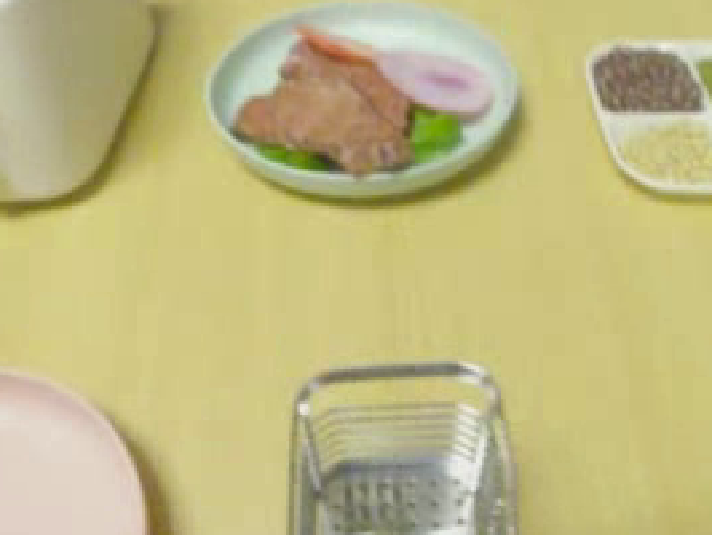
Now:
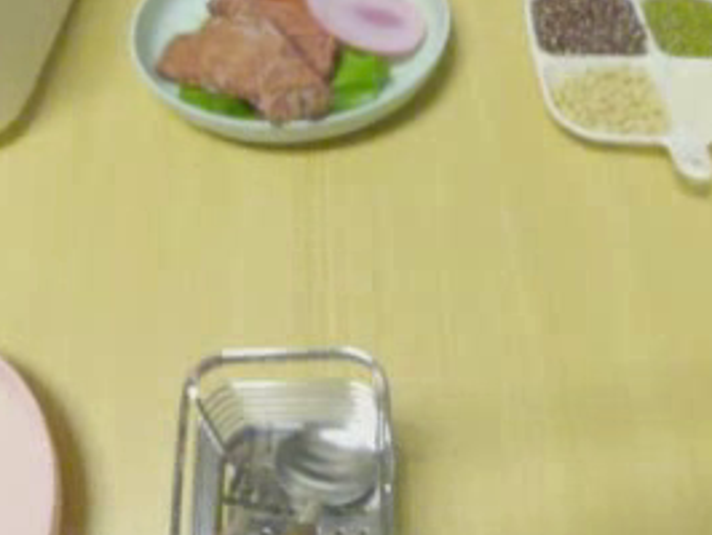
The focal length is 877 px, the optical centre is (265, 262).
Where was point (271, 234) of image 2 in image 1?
[352, 284]
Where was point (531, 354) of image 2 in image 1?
[614, 394]
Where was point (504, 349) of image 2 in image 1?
[588, 389]
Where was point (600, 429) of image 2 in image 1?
[686, 463]
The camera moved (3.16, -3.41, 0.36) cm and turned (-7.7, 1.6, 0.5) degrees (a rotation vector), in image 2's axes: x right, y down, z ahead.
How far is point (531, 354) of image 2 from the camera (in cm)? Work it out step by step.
Same point in image 1: (614, 394)
Lens distortion: too large to triangulate
Estimated depth ≈ 41.7 cm
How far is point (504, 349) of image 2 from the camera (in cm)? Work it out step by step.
Same point in image 1: (588, 389)
Lens distortion: too large to triangulate
Estimated depth ≈ 42.2 cm
